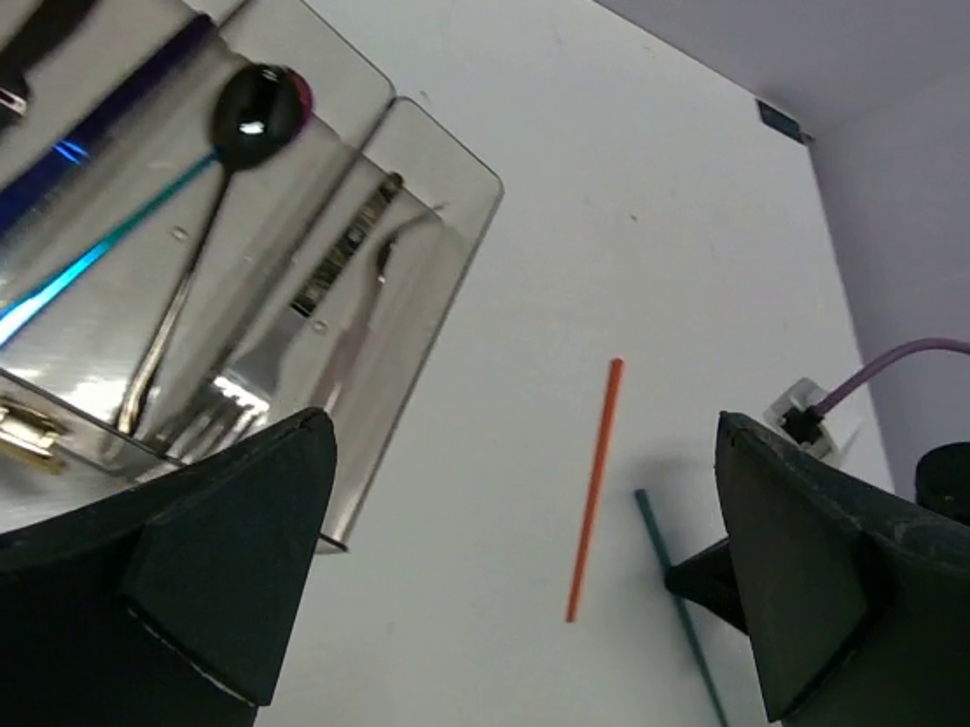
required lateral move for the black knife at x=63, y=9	left
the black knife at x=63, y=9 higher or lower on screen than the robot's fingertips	higher
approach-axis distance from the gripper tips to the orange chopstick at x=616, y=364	0.24 m
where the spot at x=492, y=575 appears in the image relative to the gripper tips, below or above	below
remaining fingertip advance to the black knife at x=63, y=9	0.24 m
